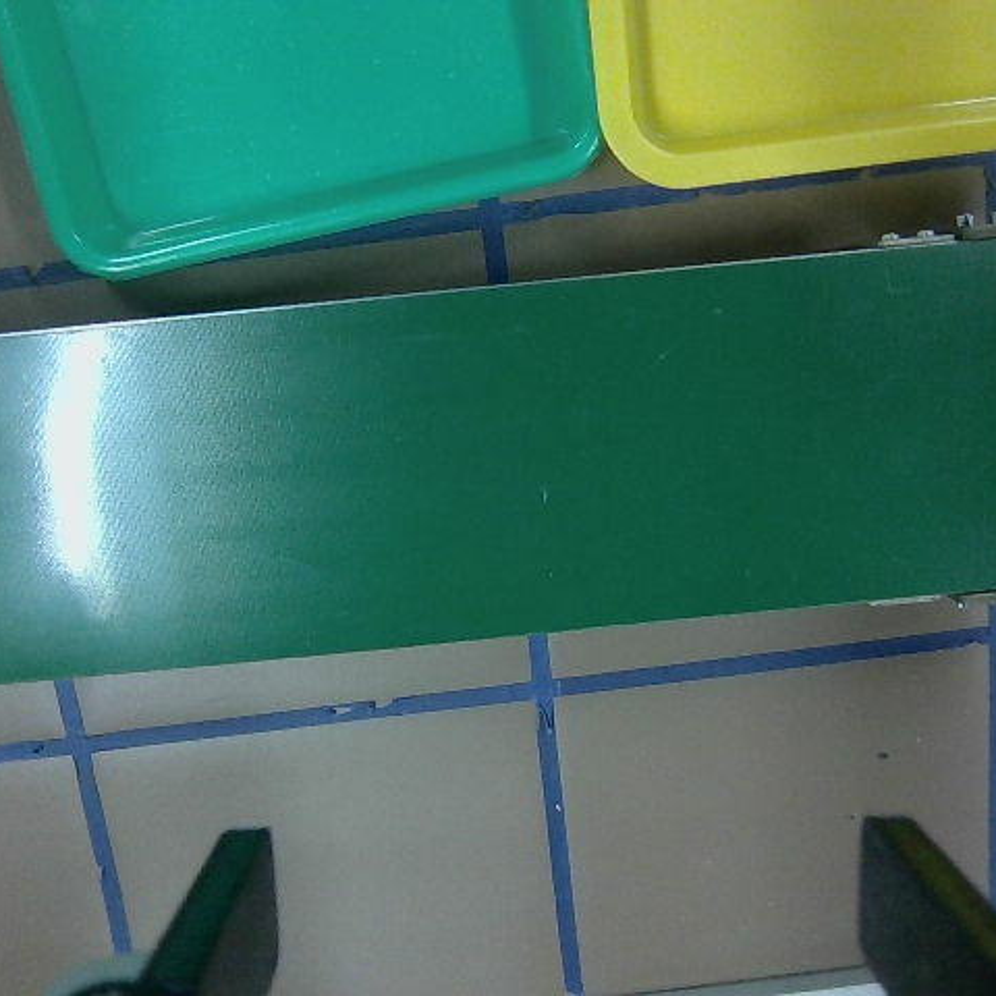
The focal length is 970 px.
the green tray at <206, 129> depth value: 43.9 centimeters.
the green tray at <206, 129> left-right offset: 14.2 centimeters left.
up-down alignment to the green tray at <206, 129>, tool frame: 19.3 centimeters up.
